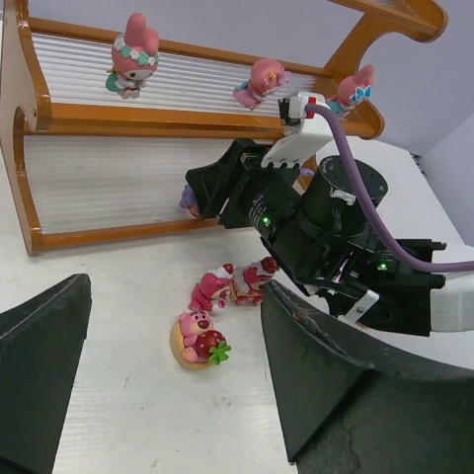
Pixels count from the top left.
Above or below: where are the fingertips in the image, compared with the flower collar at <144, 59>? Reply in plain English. In the image, the fingertips are below the flower collar at <144, 59>.
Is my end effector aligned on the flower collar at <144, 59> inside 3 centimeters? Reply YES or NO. NO.
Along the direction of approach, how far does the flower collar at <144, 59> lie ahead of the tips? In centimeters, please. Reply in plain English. Approximately 25.7 centimeters.
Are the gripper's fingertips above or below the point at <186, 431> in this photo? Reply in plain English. The gripper's fingertips appear above the point at <186, 431> in the photo.
